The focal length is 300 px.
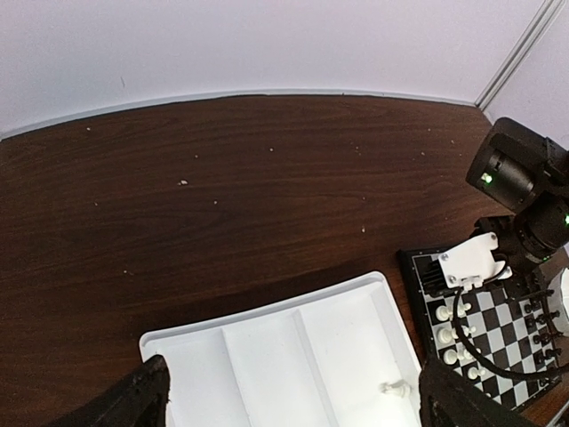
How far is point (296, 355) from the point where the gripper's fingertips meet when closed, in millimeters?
229

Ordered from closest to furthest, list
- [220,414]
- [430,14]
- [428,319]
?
[220,414] < [428,319] < [430,14]

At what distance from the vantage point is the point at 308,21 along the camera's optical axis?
0.423 metres

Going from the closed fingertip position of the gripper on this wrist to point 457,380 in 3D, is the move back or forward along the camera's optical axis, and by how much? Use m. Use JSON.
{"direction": "back", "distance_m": 0.022}

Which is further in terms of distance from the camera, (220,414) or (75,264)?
(75,264)

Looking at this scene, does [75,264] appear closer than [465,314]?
Yes

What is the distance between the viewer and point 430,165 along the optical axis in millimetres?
496

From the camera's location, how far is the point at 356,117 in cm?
51.7

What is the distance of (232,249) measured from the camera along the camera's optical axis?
35.2 cm

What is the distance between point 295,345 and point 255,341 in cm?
4.4

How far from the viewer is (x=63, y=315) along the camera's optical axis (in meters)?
0.268

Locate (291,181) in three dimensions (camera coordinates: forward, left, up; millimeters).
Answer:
(417, 2, 56)

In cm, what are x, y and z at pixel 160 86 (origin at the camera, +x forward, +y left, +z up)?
(45.2, 23.1, 23.6)

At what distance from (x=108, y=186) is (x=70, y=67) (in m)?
0.228

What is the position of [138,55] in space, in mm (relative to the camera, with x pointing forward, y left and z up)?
(386, 248, 267)

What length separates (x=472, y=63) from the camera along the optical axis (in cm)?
57.0

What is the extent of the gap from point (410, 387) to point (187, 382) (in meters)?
0.248

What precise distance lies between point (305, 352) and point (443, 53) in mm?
648

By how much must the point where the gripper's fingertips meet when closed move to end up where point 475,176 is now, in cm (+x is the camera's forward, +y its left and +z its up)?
(13.1, -15.6, 9.2)

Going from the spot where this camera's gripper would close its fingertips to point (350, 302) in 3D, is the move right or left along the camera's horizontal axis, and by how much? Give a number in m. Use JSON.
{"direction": "right", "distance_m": 0.068}

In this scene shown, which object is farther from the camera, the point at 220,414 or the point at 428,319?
the point at 428,319

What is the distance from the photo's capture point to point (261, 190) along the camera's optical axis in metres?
0.400

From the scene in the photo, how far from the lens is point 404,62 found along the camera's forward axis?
542 mm

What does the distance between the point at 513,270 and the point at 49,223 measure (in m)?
0.563

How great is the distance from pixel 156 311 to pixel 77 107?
402 millimetres

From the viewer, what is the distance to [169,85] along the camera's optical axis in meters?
0.456

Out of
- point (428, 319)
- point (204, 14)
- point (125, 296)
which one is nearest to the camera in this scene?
point (125, 296)
